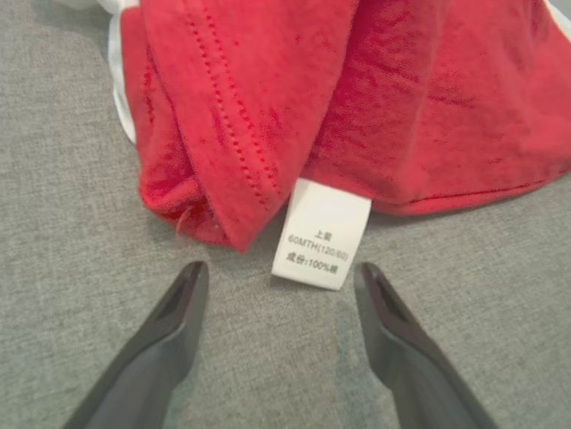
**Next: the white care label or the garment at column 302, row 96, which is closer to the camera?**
garment

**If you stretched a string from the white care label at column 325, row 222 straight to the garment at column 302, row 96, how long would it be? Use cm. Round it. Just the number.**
4

